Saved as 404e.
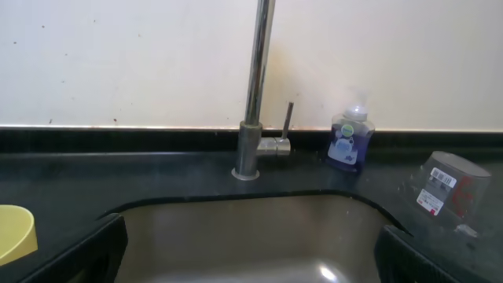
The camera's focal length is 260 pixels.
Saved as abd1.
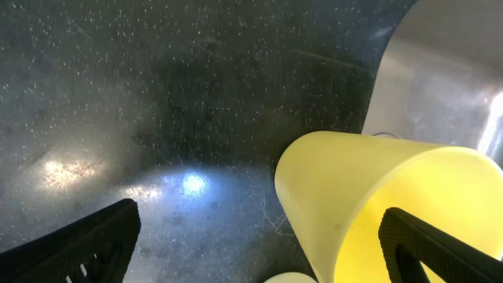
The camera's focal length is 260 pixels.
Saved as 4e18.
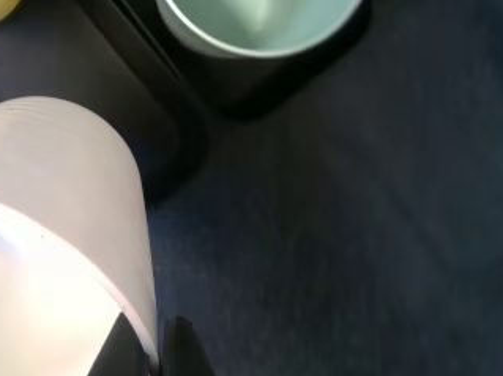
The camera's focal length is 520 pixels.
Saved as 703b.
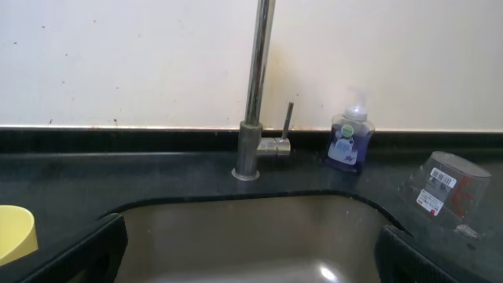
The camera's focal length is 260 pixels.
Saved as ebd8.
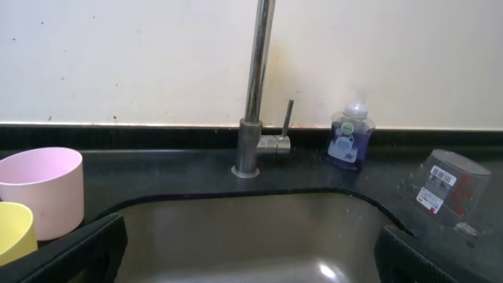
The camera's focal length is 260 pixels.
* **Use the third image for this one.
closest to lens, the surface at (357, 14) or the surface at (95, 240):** the surface at (95, 240)
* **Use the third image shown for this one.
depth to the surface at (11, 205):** 6.4 centimeters
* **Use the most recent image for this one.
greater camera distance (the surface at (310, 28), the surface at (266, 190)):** the surface at (310, 28)
